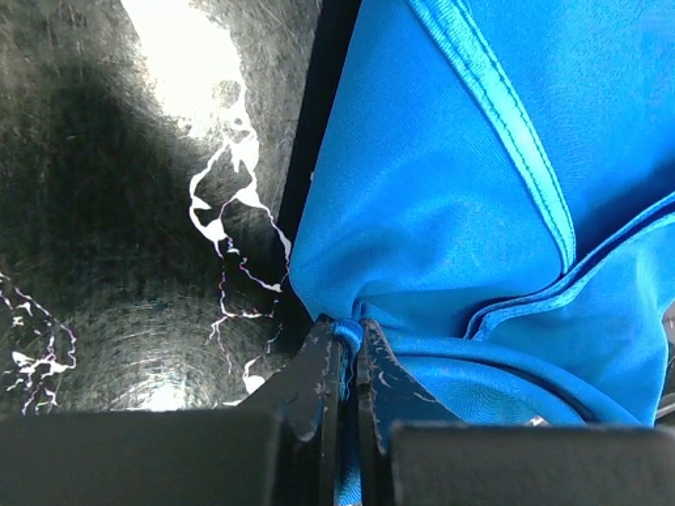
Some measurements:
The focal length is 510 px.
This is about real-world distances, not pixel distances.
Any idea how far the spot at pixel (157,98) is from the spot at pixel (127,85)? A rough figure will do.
About 6 mm
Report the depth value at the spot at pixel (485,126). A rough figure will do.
About 146 mm
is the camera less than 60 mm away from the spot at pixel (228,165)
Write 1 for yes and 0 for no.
0
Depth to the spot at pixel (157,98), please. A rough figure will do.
About 109 mm
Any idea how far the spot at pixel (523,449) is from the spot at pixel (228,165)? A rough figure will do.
About 101 mm
